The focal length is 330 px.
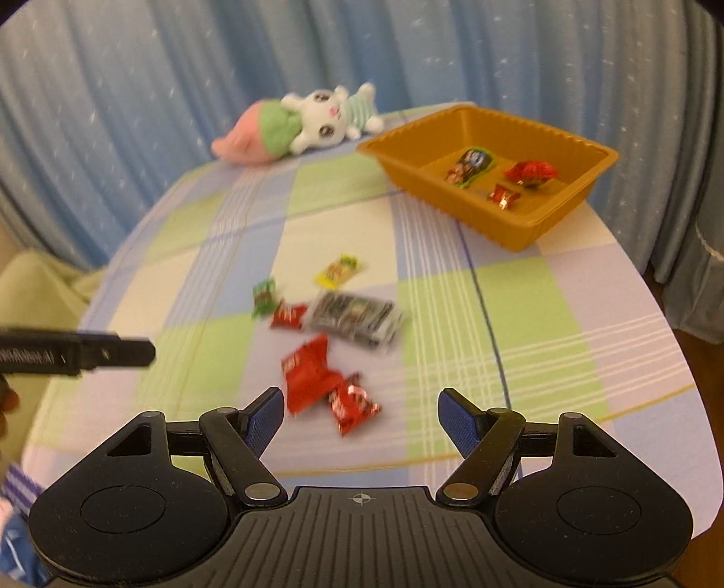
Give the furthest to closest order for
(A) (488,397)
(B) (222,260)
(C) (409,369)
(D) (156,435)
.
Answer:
(B) (222,260), (C) (409,369), (A) (488,397), (D) (156,435)

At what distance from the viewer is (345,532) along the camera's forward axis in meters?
0.047

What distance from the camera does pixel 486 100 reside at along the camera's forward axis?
0.752 metres

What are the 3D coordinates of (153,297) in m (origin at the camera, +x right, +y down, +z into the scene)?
(-0.302, -0.023, 0.429)

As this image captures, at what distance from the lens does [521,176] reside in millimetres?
348

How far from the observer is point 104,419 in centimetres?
29.9

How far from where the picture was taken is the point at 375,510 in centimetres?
5.2

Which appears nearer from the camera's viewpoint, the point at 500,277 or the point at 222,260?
the point at 500,277

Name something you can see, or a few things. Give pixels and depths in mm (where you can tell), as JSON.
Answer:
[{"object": "yellow candy", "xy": [338, 271], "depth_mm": 340}, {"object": "orange tray", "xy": [588, 153], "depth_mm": 305}, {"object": "clear dark pack", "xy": [355, 316]}]

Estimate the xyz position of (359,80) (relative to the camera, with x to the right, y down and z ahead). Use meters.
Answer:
(-0.004, -0.587, 0.710)

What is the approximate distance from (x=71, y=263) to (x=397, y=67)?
143.8cm

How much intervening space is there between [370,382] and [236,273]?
0.795 feet

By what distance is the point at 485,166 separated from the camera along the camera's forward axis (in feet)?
1.321

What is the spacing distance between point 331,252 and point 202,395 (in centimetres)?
20.8

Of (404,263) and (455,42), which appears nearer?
(404,263)

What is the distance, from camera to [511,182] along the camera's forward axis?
0.383 metres

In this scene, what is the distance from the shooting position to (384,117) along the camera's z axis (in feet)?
2.230

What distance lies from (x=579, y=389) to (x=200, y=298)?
0.412 metres
